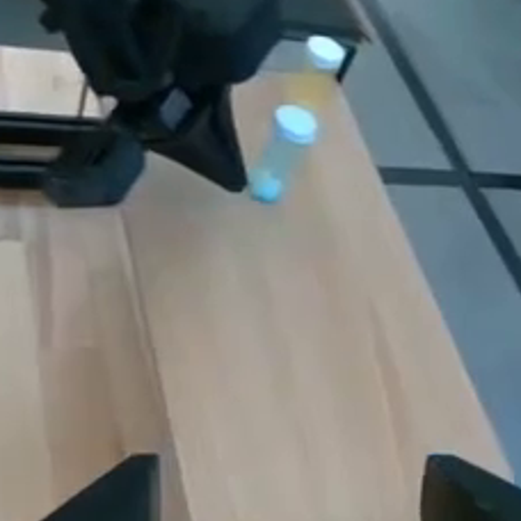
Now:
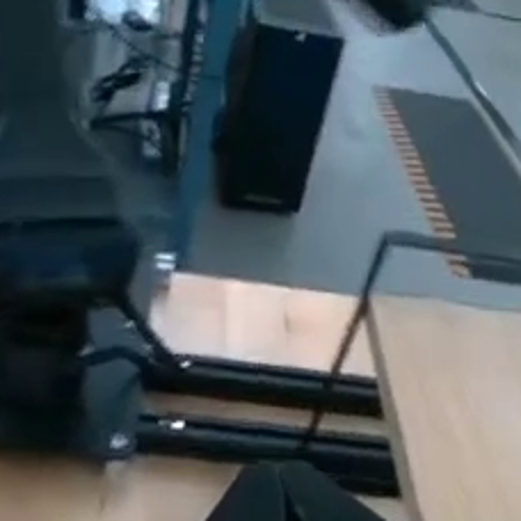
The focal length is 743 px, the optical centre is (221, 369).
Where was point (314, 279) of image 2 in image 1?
hidden
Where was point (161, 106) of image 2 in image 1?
out of view
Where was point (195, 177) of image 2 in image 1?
out of view
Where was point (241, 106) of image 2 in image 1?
out of view
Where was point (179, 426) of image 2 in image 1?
out of view
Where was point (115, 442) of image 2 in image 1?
out of view
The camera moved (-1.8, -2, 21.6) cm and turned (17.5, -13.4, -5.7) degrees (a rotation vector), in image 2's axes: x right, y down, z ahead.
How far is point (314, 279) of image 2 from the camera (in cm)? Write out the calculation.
In image 1: hidden, so can't triangulate
Depth ≈ 208.1 cm
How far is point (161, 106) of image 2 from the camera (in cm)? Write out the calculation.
In image 1: out of view, so can't triangulate
Depth ≈ 208.2 cm
